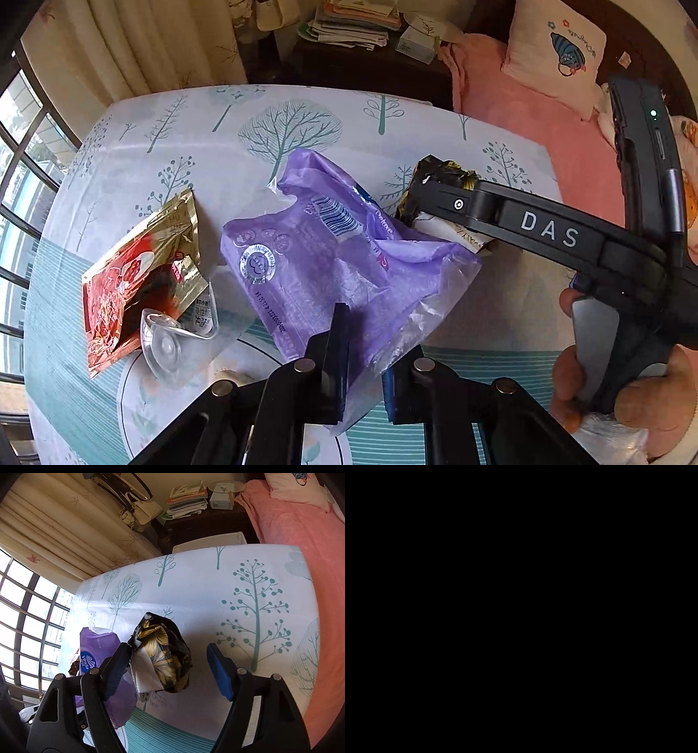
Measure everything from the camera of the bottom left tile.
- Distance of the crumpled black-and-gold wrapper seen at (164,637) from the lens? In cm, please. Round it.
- Somewhere near 9 cm.
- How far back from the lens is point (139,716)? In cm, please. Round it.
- It's roughly 13 cm from the lens.
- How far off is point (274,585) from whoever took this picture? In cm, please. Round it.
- Roughly 11 cm.
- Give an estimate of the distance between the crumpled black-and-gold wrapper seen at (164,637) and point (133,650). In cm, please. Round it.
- I get 3 cm.
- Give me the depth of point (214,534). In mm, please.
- Point (214,534) sits about 557 mm away.
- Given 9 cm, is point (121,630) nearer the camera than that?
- no
